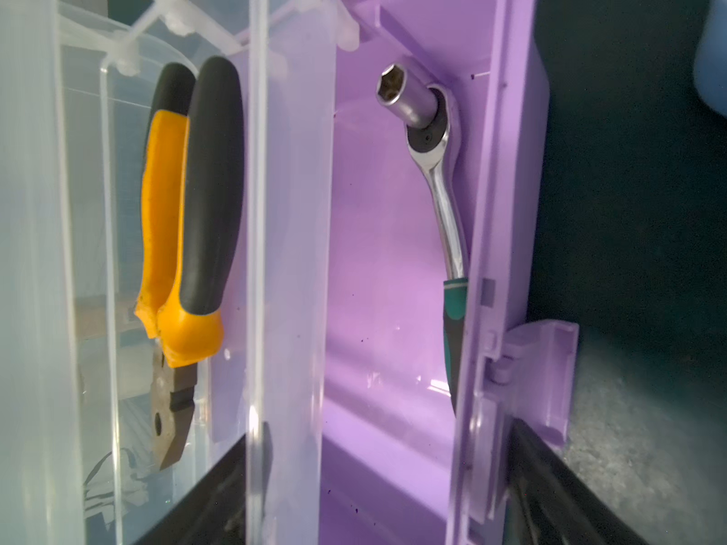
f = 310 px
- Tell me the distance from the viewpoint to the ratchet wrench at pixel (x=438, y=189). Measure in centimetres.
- 13.7 centimetres
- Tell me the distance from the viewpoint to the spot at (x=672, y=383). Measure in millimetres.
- 109 millimetres
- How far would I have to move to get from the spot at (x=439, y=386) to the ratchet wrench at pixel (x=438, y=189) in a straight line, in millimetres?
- 95 millimetres
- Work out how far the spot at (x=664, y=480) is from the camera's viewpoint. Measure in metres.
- 0.112 metres
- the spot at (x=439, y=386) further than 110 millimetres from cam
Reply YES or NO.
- YES
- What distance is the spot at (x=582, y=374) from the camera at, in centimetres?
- 12.7 centimetres
